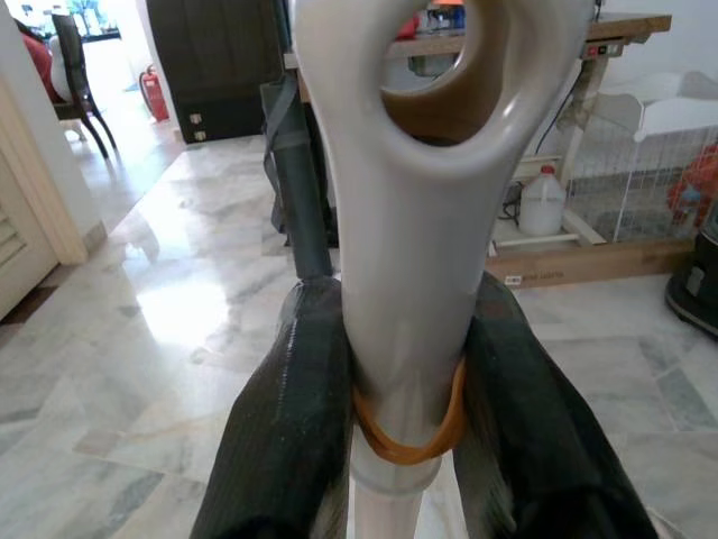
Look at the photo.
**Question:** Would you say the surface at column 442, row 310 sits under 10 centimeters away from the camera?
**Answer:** yes

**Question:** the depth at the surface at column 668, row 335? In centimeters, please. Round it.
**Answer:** Estimated at 119 centimeters.

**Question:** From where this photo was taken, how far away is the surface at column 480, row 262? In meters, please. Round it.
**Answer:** I'd say 0.07 meters.

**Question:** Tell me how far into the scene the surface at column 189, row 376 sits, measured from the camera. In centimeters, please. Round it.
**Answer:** Its depth is about 122 centimeters.

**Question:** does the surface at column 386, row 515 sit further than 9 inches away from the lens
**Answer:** no

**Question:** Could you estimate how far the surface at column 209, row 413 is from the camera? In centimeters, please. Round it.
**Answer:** It's 110 centimeters away.

